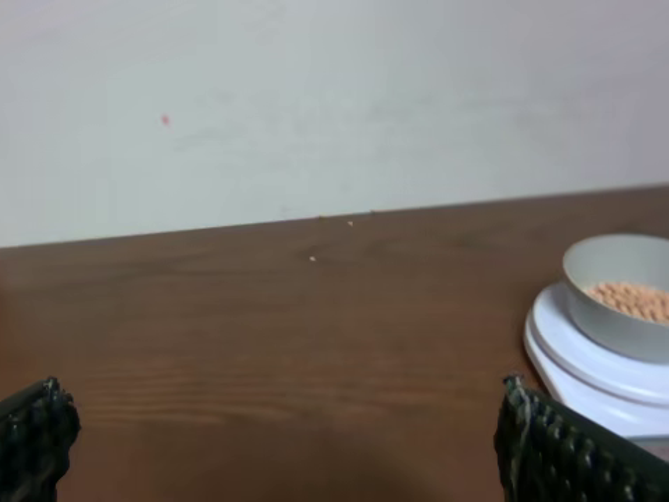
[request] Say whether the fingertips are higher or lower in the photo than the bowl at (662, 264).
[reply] lower
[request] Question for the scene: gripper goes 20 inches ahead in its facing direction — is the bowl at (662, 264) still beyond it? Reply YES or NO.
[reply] NO
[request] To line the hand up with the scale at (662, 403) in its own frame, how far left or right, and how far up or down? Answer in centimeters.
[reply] 25.4 centimeters right; 15.5 centimeters down
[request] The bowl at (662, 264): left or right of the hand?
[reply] right
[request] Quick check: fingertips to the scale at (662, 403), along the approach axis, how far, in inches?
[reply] 6.2 inches
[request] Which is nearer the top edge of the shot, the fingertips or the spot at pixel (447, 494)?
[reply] the fingertips
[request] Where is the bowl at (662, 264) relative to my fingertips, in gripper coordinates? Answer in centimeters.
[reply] 30.9 centimeters right; 10.0 centimeters down; 25.8 centimeters forward
